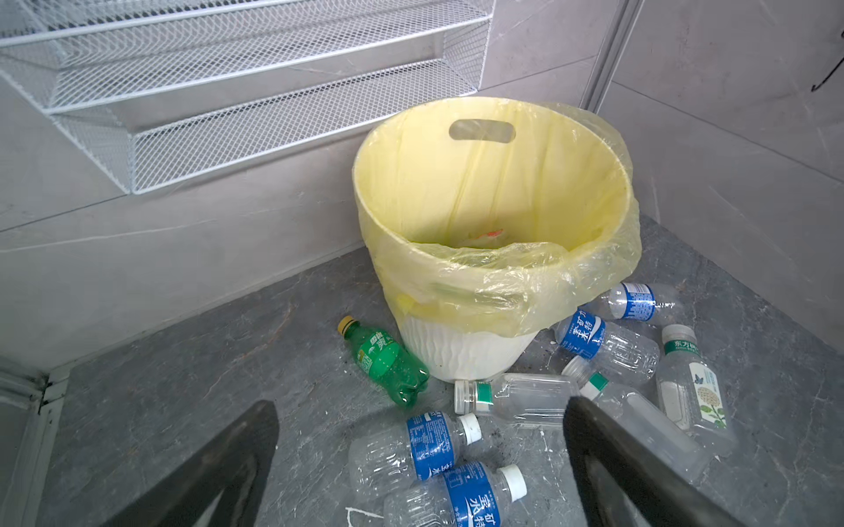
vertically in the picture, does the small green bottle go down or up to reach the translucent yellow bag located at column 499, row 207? up
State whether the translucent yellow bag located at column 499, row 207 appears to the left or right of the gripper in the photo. right
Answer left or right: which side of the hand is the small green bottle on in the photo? left
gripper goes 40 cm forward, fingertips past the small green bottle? yes
